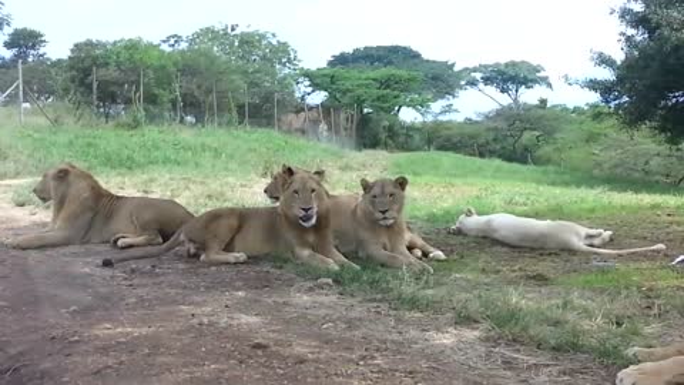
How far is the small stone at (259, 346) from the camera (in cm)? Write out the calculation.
Opposite edges: (249, 345), (269, 345)
Actual size ≈ 8.5 cm
Size in pixels = 269 − 249 = 20 px
Focal length ≈ 970 px
Distance from the camera = focal length × actual size ÷ size in pixels = 970 × 8.5 ÷ 20 = 412.2 cm
